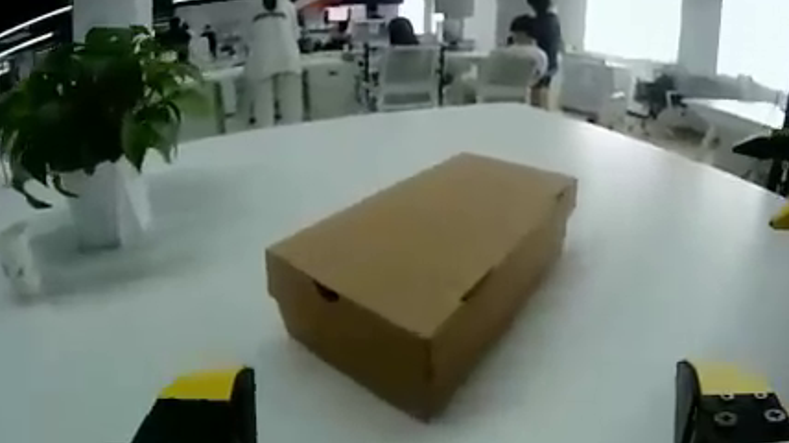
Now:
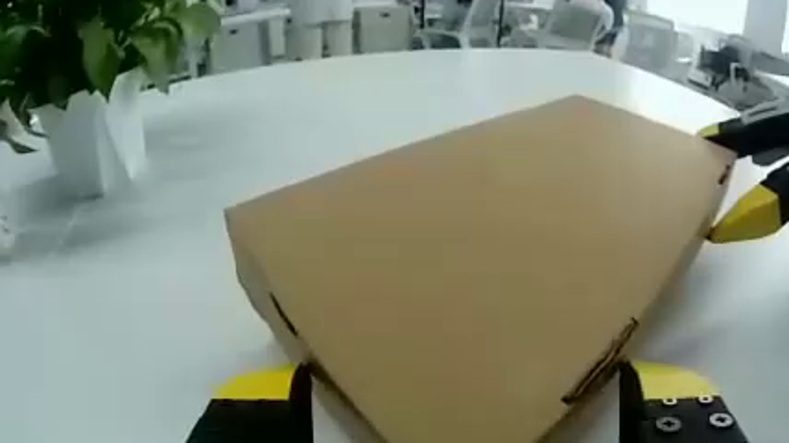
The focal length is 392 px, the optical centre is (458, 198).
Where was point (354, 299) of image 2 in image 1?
[343, 277]
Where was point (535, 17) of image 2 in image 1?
[474, 66]
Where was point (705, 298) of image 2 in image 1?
[578, 289]
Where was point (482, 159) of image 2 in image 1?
[406, 208]
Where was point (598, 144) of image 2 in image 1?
[482, 192]
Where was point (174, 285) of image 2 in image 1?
[203, 304]
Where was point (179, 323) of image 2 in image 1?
[214, 328]
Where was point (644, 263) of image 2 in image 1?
[492, 255]
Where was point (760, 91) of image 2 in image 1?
[694, 116]
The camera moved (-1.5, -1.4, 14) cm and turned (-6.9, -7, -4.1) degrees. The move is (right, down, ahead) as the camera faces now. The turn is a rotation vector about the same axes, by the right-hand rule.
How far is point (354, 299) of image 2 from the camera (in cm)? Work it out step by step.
Match in image 1: (343, 277)
Lens distortion: small
Corrected for the turn = (343, 277) rotated by (6.9, 7, 4.1) degrees = (391, 221)
Disparity in y = 221 − 299 = -78 px
Pixels from centre = 221 − 198 = 23 px
Depth = (focal length × move down − pixels from centre × move ahead) / disparity = (392 × (-1.4) − 23 × 14) / (-78) = (-548.8 − 322) / (-78) = -870.8 / (-78) = 11.2 cm
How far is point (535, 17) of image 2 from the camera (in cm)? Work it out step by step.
Match in image 1: (474, 66)
Lens distortion: too large to triangulate
Estimated depth ≈ 366.3 cm
